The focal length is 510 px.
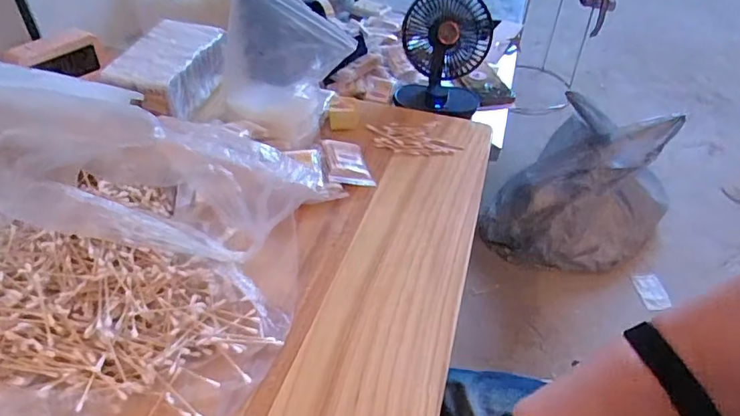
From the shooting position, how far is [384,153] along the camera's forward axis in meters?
0.755

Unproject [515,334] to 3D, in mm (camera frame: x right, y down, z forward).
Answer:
(324, 282, 1144)

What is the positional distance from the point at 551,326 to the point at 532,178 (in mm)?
374

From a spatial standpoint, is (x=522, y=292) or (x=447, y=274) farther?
(x=522, y=292)

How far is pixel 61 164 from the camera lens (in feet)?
1.914

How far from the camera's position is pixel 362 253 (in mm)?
614

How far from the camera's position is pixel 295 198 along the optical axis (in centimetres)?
50.2

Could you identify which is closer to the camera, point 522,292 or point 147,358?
point 147,358

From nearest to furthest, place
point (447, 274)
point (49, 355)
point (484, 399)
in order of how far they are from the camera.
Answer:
point (49, 355)
point (484, 399)
point (447, 274)

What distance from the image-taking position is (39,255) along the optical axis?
531 mm

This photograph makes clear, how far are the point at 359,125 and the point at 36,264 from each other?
458 millimetres

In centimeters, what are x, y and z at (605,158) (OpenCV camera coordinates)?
(54.6, -11.6, 119.3)

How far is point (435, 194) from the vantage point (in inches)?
27.55

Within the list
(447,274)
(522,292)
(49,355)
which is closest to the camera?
(49,355)

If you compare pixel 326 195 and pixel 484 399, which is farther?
pixel 326 195

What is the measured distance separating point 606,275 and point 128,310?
1.121 metres

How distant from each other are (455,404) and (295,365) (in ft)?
0.589

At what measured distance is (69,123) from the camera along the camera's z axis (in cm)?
58.1

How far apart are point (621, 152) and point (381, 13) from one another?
25.49 inches

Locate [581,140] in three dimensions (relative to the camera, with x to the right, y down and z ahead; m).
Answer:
(0.506, -0.161, 1.228)

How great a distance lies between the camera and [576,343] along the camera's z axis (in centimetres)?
113.1

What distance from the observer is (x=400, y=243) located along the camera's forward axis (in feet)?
2.074

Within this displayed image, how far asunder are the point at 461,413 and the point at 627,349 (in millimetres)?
231
